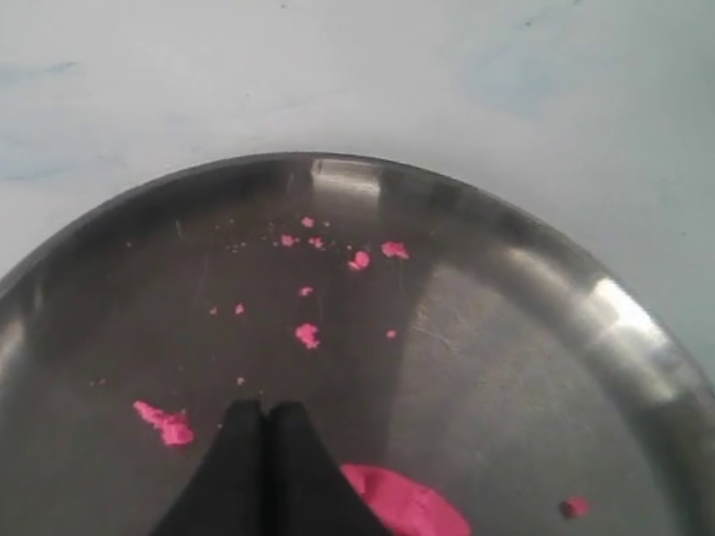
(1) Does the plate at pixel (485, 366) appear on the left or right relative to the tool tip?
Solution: Right.
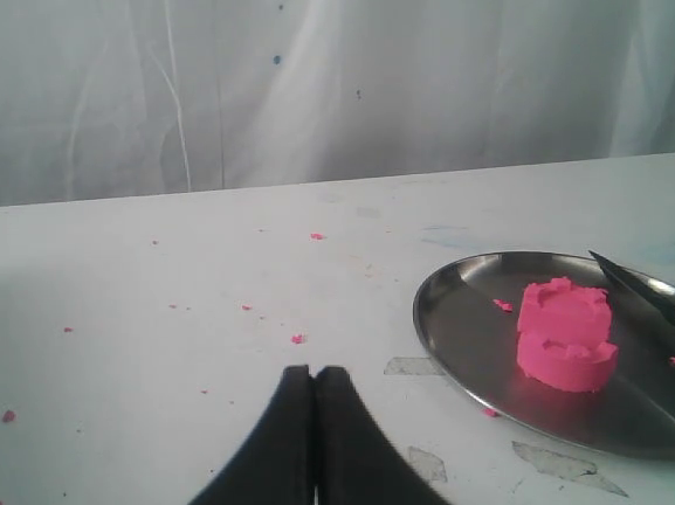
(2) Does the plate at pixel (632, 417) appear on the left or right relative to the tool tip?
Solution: Right.
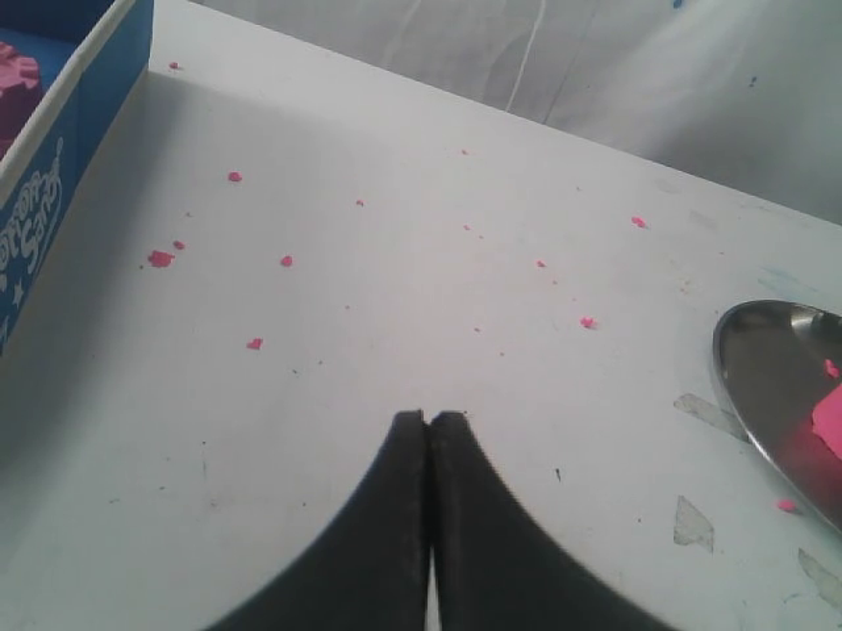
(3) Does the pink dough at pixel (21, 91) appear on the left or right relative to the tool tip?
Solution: Left.
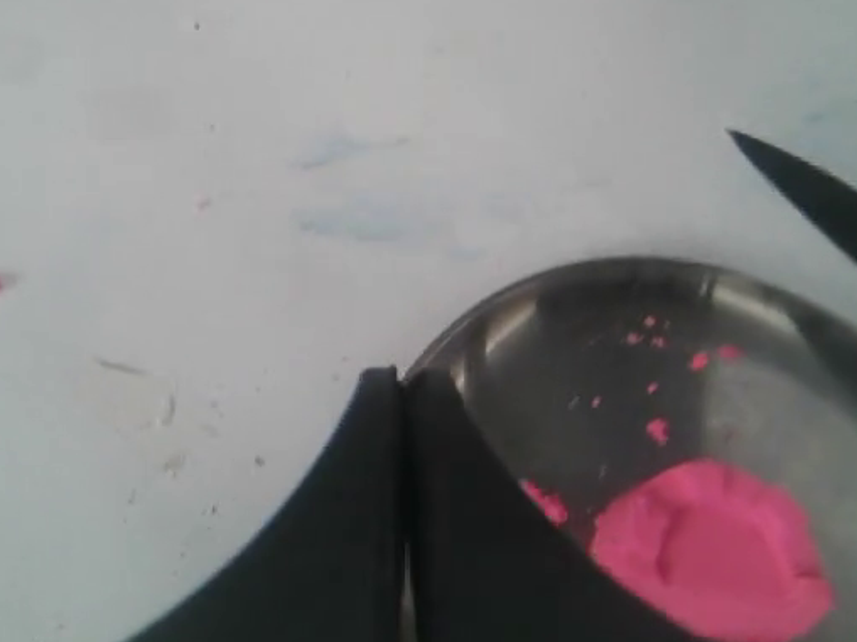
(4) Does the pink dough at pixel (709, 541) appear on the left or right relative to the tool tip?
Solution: Right.
